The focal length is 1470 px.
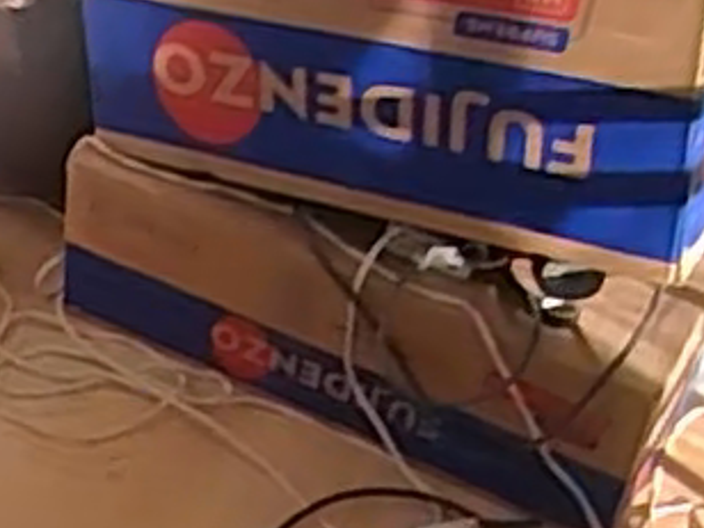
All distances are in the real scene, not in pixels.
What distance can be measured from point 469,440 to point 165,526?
39.7 cm

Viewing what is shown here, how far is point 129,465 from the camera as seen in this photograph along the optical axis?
5.960 ft

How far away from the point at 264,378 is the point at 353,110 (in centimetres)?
39.1

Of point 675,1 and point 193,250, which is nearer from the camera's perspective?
point 675,1

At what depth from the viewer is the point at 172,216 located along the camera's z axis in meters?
1.954

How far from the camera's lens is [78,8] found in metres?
1.878

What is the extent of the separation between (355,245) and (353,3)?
0.306 meters

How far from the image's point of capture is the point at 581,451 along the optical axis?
1796 millimetres

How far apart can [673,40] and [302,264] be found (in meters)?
0.554

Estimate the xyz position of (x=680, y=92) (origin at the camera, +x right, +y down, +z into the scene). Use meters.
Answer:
(0.337, -0.177, 1.584)

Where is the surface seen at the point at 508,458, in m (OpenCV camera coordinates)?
(0.194, 0.243, 1.857)

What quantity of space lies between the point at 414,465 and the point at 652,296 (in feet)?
1.178

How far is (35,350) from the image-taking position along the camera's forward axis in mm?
1944

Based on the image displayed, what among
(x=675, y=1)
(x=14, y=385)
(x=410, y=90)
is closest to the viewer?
(x=675, y=1)

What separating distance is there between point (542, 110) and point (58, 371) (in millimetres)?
724

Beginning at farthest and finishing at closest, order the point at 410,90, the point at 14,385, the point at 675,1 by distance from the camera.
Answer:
the point at 14,385 → the point at 410,90 → the point at 675,1

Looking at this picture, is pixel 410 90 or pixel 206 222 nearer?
pixel 410 90

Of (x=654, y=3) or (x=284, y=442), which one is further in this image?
(x=284, y=442)

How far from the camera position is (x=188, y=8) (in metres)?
1.774

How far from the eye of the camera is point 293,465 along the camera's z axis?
1840 millimetres

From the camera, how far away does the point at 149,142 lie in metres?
1.924

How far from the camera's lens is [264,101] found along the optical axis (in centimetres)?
180.0

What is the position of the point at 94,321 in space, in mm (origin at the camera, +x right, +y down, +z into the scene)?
(-358, 79, 2023)
